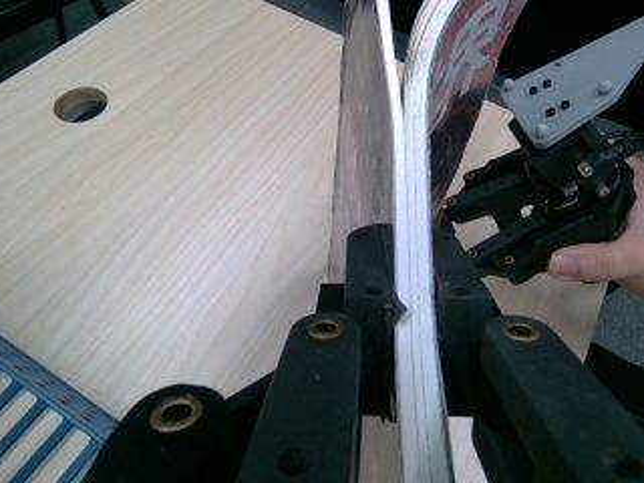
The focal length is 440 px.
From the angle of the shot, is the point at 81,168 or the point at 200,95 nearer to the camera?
the point at 81,168

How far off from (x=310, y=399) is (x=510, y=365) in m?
0.030

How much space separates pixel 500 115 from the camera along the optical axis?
451 millimetres

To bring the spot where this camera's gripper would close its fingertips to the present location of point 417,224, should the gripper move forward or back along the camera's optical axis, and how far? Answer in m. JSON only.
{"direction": "back", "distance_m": 0.027}

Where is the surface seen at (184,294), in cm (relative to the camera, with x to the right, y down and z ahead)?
(-10.7, 4.2, 35.2)

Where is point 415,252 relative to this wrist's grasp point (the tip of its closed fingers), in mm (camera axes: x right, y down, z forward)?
(-2, -5, -29)

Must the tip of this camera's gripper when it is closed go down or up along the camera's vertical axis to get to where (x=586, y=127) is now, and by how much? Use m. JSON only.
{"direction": "up", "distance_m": 0.061}

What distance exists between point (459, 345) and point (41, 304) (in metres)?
0.360

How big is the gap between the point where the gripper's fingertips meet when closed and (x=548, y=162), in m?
0.142

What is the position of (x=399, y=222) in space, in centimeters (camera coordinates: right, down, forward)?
(1.5, -0.4, 8.6)

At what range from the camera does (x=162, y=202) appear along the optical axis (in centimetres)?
39.5

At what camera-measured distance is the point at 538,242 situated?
0.226m

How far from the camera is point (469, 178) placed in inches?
11.19

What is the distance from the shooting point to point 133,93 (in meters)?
0.464

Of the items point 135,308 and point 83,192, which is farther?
point 83,192

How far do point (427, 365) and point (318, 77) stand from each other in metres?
0.454

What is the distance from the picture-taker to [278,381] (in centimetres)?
6.3

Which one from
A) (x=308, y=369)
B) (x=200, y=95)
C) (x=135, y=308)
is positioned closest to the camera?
(x=308, y=369)

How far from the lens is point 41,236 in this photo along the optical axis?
379 mm

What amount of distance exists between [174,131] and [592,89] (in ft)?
1.201

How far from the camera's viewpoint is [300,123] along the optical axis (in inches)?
17.51

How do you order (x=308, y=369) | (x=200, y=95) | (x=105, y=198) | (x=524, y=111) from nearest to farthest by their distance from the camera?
(x=308, y=369) < (x=524, y=111) < (x=105, y=198) < (x=200, y=95)

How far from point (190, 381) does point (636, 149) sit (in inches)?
12.12

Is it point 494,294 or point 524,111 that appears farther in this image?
point 494,294

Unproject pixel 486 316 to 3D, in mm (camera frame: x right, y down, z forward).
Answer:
(30, 14, 78)

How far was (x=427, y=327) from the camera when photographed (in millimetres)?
76

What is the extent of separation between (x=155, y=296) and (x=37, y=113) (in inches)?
9.58
